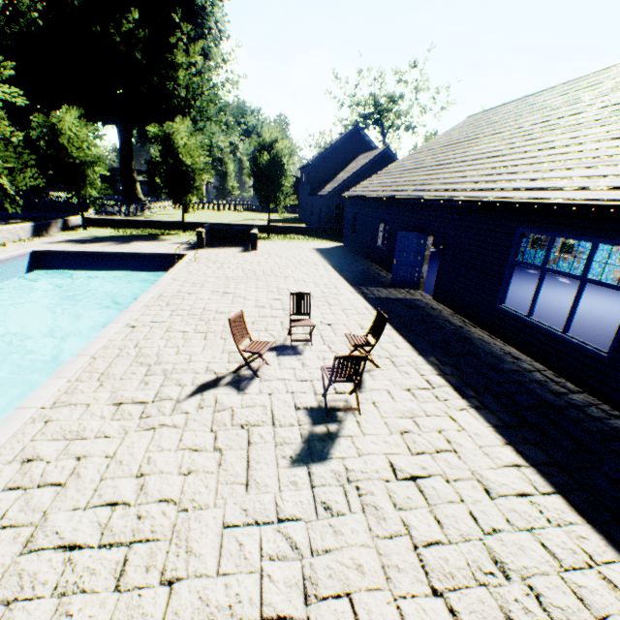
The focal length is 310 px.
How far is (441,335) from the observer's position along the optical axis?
8.31 meters

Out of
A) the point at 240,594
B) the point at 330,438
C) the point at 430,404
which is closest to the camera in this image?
the point at 240,594

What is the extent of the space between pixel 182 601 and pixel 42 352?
1086 cm

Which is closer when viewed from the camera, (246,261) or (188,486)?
(188,486)

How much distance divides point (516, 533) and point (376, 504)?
4.95ft

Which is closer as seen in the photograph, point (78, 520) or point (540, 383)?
point (78, 520)

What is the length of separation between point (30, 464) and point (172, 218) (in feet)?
119

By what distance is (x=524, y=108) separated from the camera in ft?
39.9

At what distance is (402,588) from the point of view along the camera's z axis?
284 centimetres

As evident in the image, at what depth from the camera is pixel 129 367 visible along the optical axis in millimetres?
6027

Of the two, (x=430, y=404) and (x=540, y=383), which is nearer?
(x=430, y=404)

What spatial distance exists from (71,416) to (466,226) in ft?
34.7

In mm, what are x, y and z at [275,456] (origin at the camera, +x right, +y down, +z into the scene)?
(-464, 1979, 4180)

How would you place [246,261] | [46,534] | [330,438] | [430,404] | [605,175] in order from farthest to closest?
[246,261], [605,175], [430,404], [330,438], [46,534]

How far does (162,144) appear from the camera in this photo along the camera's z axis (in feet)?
73.0

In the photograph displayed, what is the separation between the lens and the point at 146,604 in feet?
8.62

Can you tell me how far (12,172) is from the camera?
3928cm

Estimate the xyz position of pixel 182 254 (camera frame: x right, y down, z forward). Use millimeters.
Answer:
(-6870, -3004, 16719)

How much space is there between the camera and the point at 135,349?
672 cm

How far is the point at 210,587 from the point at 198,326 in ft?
19.5

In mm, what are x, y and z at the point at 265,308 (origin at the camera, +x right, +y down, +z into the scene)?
(-1353, -45, 9516)

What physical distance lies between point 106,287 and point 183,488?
650 inches

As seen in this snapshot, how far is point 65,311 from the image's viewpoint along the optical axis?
48.0 feet
